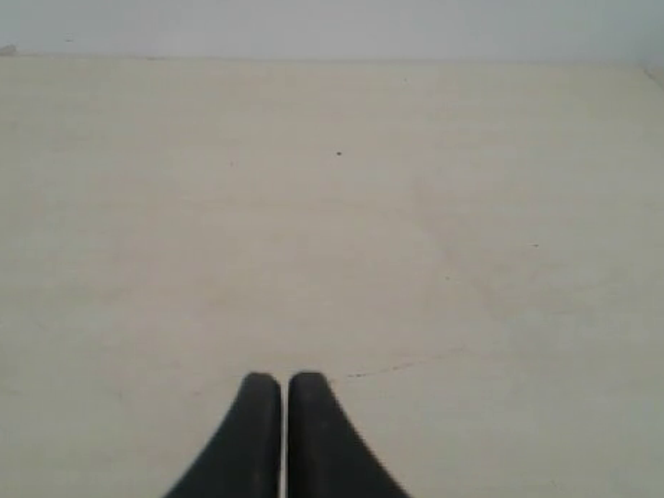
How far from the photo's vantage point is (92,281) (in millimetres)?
396

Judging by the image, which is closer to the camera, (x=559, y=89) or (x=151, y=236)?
(x=151, y=236)

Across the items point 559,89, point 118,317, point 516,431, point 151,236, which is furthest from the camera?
point 559,89

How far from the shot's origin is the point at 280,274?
41.3cm

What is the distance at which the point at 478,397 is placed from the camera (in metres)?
0.348

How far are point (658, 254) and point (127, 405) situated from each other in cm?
33.1

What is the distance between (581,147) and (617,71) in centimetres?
17.9

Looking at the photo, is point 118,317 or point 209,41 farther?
point 209,41

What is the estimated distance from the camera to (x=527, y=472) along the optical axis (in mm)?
316

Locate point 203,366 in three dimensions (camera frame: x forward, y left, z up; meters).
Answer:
(0.350, 0.064, -0.058)

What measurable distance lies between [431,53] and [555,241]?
293 mm

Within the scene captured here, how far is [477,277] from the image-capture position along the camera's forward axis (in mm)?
424

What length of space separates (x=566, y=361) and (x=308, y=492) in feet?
1.042

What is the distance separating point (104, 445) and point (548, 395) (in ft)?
0.686

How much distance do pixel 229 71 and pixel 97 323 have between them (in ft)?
1.135

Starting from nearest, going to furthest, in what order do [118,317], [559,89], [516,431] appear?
[516,431] → [118,317] → [559,89]

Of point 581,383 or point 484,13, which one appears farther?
point 484,13

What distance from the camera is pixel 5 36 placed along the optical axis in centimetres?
63.7

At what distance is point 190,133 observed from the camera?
21.48 inches

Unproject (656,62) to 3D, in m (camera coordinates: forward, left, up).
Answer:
(0.709, -0.314, 0.182)

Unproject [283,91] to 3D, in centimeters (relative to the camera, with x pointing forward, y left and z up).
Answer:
(62.0, 4.3, 13.9)

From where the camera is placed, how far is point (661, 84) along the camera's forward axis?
2.222 ft

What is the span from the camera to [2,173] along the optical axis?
48.0 centimetres
